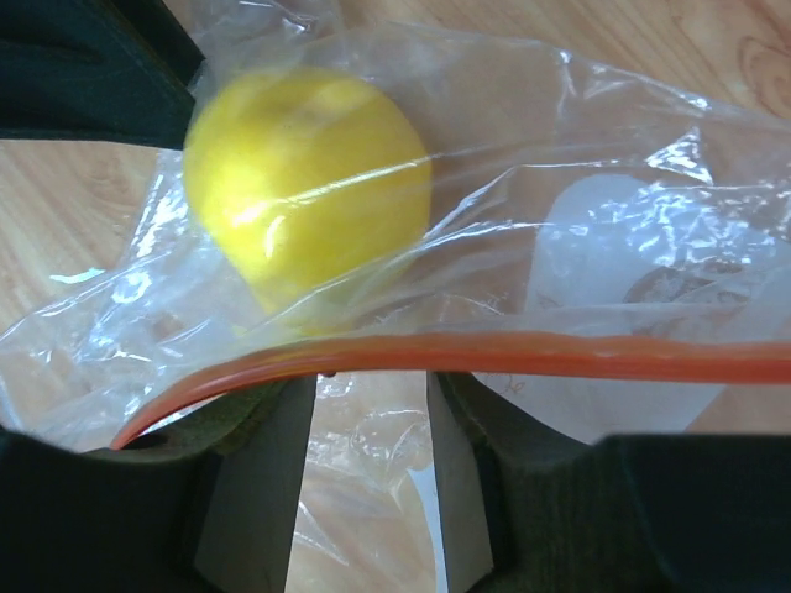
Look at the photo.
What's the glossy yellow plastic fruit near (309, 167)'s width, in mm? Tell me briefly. The span of the glossy yellow plastic fruit near (309, 167) from edge to edge is 70mm.
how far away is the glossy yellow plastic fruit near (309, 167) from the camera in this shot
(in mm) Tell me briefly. Looking through the camera, the glossy yellow plastic fruit near (309, 167) is about 134mm away.
